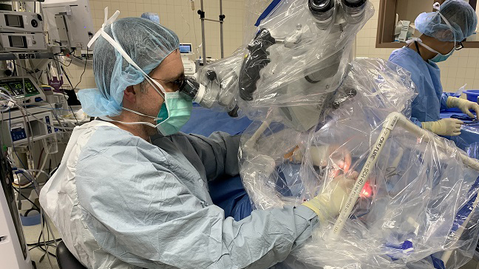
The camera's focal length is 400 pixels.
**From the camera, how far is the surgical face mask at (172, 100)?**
89.8 cm

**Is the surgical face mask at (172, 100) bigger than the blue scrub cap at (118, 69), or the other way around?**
the surgical face mask

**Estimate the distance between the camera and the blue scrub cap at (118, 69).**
84.1 cm

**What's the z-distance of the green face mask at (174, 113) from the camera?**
90.9 cm

